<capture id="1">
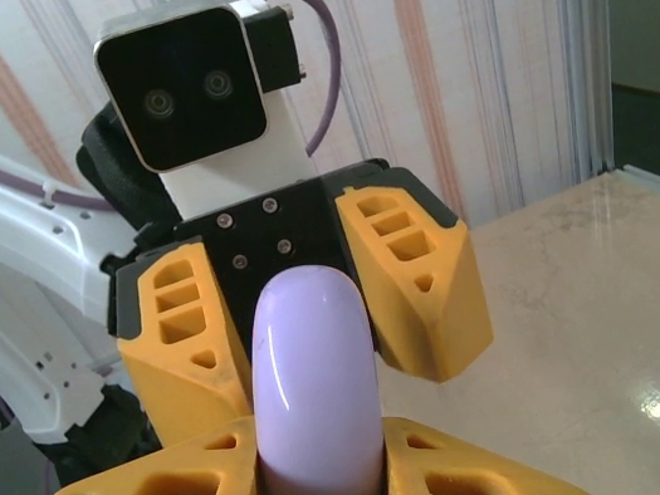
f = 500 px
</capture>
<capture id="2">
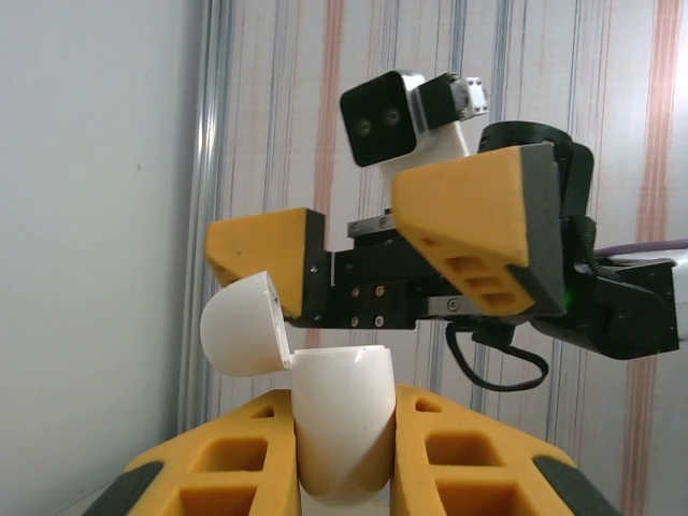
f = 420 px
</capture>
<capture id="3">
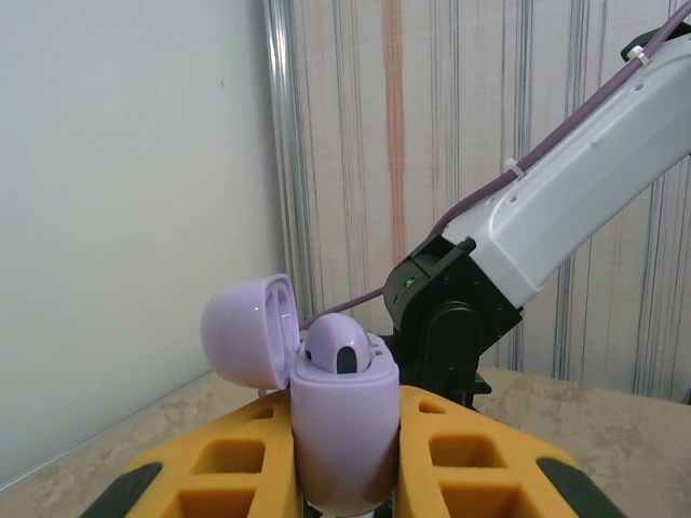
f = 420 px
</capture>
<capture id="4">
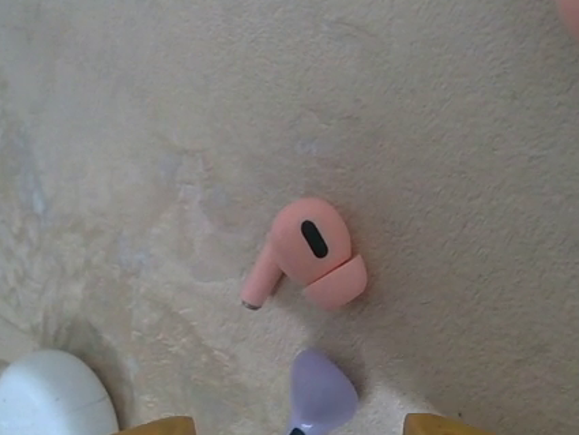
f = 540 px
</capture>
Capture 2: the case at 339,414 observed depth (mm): 73
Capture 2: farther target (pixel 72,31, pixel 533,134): pixel 72,31
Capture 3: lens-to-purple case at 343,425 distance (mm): 69
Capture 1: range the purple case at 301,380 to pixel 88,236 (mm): 267
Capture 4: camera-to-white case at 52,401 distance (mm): 150
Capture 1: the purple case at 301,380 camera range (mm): 72
